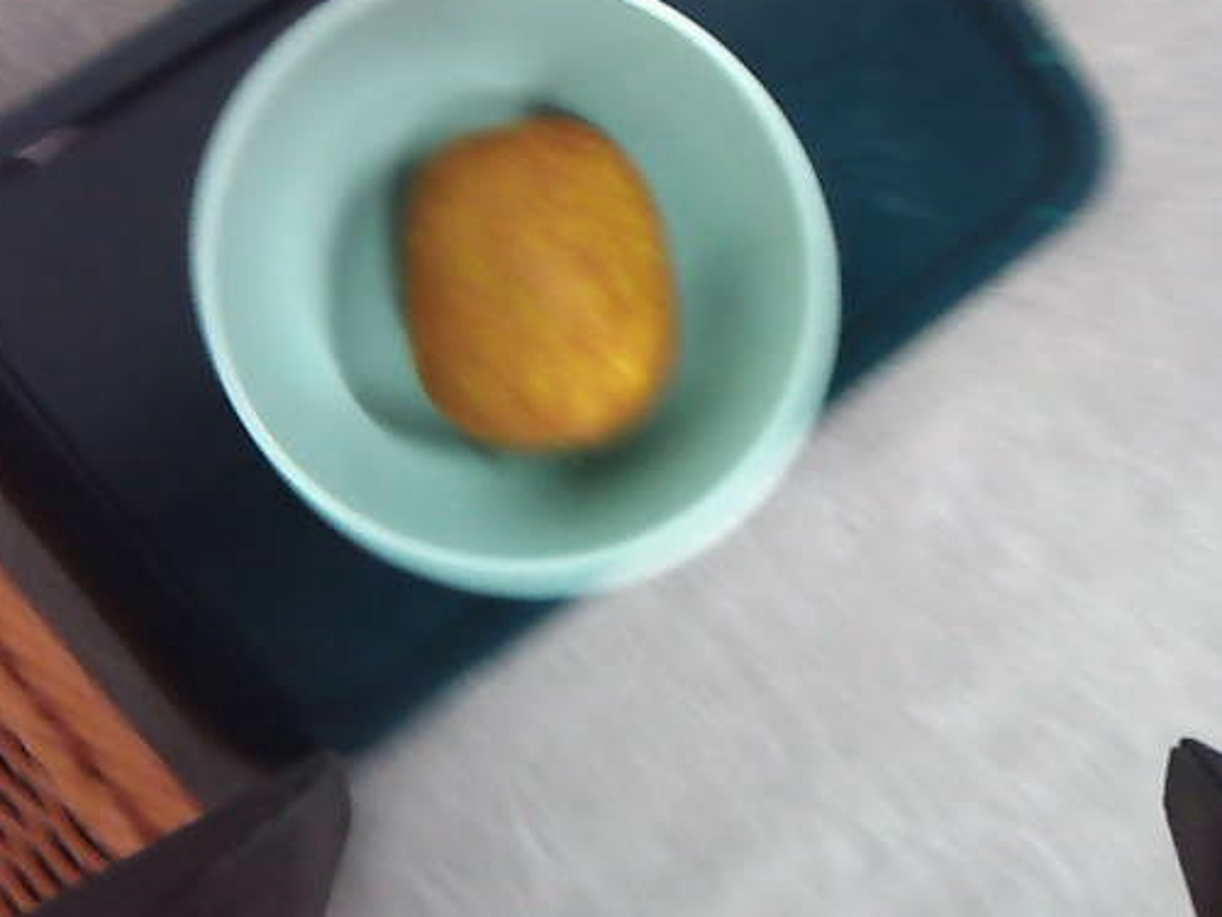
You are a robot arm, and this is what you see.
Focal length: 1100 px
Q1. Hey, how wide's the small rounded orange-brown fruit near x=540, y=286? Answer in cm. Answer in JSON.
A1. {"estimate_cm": 5.9}

